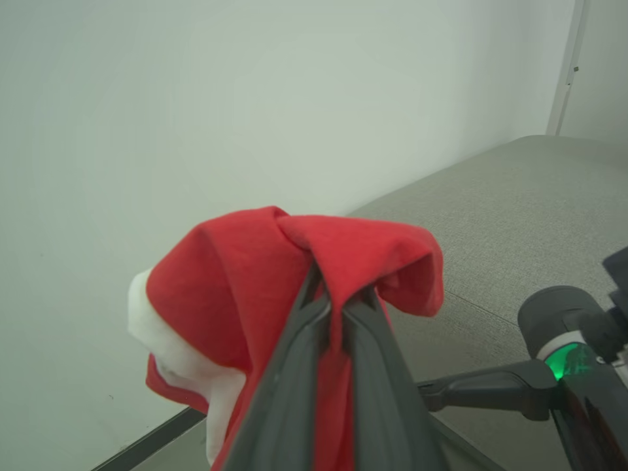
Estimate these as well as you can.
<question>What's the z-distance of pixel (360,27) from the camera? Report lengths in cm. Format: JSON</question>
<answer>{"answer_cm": 57.4}</answer>
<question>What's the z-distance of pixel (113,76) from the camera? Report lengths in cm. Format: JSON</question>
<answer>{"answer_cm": 38.0}</answer>
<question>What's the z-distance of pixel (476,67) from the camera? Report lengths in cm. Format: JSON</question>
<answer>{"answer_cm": 84.4}</answer>
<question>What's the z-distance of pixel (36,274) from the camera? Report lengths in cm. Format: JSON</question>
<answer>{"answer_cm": 38.9}</answer>
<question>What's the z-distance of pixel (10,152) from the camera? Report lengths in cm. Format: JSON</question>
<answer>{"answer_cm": 34.2}</answer>
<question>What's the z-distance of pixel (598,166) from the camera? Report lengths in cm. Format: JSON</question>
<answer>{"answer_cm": 73.4}</answer>
